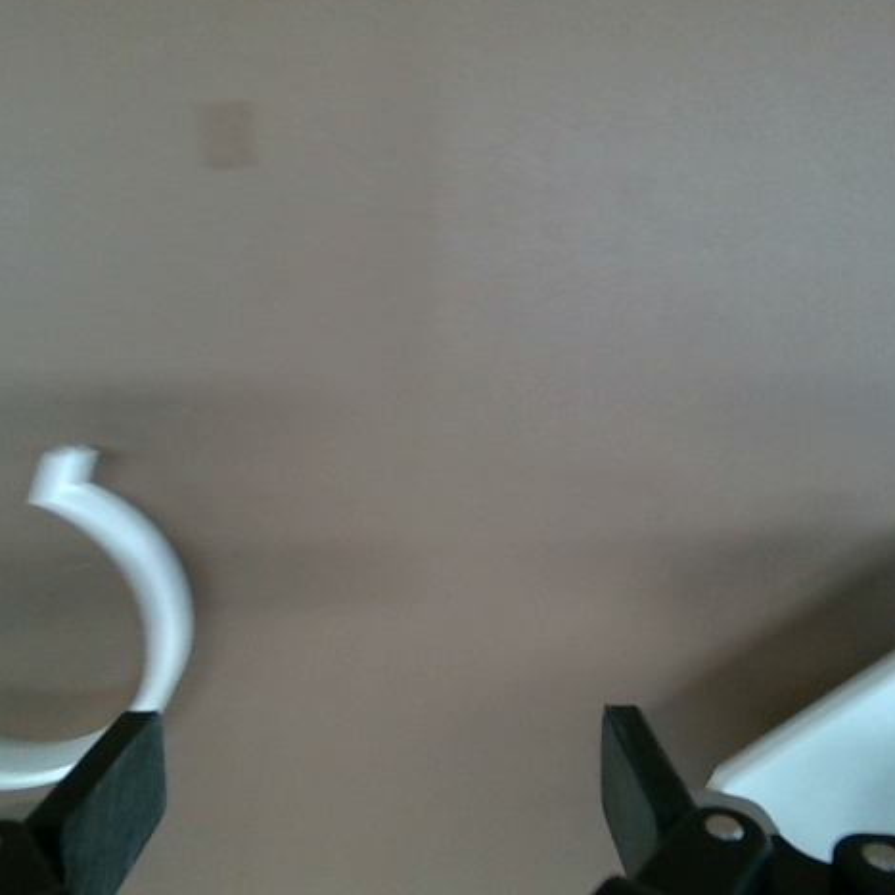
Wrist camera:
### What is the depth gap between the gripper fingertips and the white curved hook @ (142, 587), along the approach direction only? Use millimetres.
215 mm ahead.

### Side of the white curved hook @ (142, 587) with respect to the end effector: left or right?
From what I can see, left.

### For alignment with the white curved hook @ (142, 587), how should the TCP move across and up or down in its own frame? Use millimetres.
It's 140 mm left and 31 mm down.

